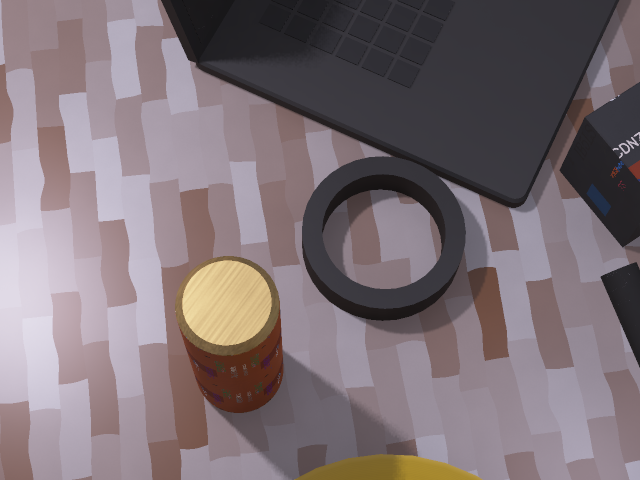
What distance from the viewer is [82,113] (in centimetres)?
79.4

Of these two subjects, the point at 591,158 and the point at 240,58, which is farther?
the point at 240,58

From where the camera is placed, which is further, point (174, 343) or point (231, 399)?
point (174, 343)

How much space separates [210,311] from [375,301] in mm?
148

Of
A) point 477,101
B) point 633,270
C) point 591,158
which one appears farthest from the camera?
point 477,101

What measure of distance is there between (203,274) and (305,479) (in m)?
0.149

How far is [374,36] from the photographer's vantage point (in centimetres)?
80.5

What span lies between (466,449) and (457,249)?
0.120 m

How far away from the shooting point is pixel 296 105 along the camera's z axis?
787 mm

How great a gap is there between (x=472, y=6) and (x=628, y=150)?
0.171 metres

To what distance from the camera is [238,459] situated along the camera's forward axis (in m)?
0.713

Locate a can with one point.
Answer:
(232, 332)

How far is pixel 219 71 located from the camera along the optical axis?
795 mm

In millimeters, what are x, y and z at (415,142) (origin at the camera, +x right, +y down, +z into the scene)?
(61, -63, 777)

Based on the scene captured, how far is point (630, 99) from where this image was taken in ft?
2.350

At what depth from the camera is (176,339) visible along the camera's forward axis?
29.11 inches

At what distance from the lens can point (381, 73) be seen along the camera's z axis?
794 mm

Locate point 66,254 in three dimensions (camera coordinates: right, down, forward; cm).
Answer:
(-15.9, 0.9, 75.9)
